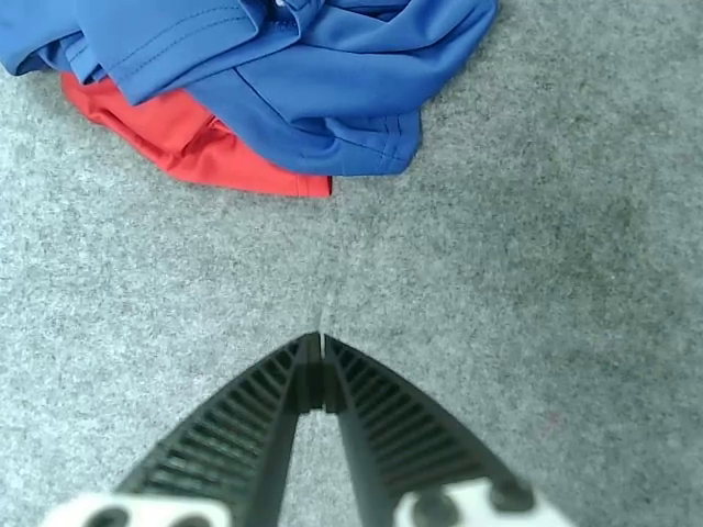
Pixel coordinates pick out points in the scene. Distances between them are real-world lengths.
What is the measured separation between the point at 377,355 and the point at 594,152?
0.500 feet

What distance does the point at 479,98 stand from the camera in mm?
260

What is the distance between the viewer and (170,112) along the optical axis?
242mm

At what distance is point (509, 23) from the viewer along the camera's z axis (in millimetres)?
260

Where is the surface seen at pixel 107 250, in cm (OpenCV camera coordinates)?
(-13.2, -0.8, 27.2)

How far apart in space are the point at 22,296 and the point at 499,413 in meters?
0.264

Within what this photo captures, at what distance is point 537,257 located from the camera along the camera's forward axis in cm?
25.4

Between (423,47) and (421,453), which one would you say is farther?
(423,47)

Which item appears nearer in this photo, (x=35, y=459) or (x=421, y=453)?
(x=421, y=453)

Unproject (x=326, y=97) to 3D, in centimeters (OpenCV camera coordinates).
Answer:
(-1.0, -7.3, 21.7)

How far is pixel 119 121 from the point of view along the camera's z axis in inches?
10.37

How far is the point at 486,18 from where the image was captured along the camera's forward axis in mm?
221

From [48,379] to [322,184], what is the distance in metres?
0.183

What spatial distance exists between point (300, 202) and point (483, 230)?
97mm

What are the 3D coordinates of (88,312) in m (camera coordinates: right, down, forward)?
(-0.142, 0.026, 0.272)

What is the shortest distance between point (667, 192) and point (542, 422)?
132 mm

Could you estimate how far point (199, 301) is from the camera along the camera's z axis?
26.7cm

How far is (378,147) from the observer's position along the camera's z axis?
246 millimetres

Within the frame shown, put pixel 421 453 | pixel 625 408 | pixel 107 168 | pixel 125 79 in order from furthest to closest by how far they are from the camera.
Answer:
1. pixel 107 168
2. pixel 625 408
3. pixel 125 79
4. pixel 421 453

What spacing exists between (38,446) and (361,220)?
8.45 inches

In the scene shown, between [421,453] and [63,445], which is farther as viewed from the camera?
[63,445]

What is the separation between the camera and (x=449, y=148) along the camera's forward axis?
10.22 inches

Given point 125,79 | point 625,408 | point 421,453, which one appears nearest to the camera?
point 421,453
